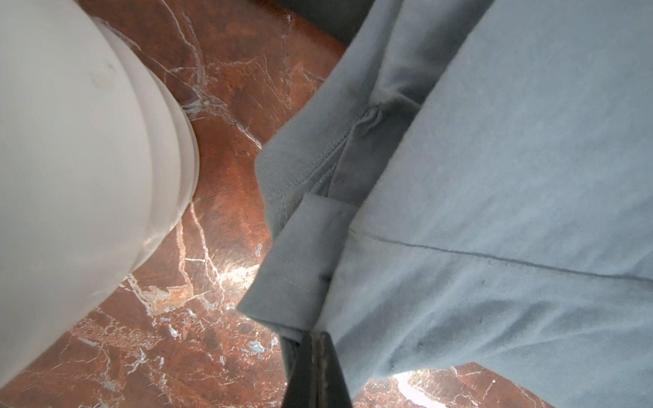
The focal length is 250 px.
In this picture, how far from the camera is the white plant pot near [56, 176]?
Approximately 4.8 cm.
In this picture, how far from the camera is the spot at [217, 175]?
Approximately 14.9 cm.
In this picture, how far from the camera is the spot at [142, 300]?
Approximately 16.2 cm.
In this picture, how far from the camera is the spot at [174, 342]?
Approximately 16.8 cm.
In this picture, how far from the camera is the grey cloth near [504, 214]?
Approximately 11.6 cm.
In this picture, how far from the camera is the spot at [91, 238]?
Approximately 5.9 cm.
